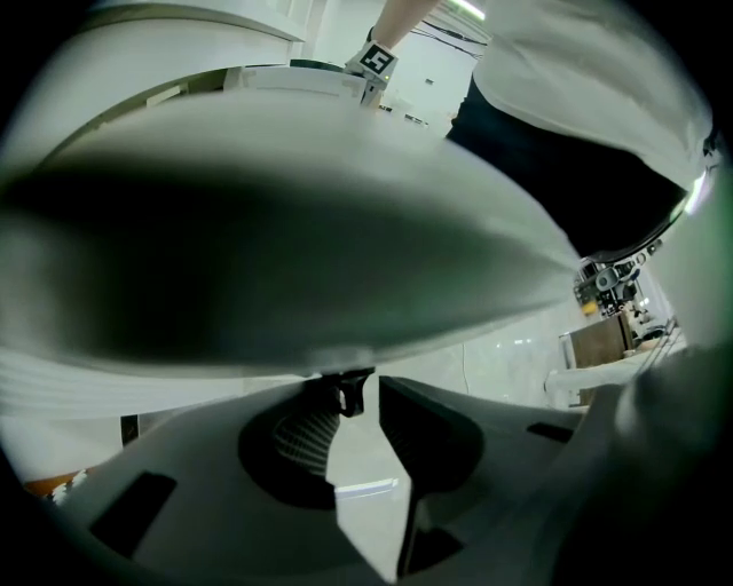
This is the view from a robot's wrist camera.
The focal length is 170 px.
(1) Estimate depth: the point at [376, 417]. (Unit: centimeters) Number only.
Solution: 57.5
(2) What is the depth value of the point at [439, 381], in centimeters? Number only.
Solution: 71.4
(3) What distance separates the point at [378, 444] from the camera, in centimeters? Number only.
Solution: 52.9
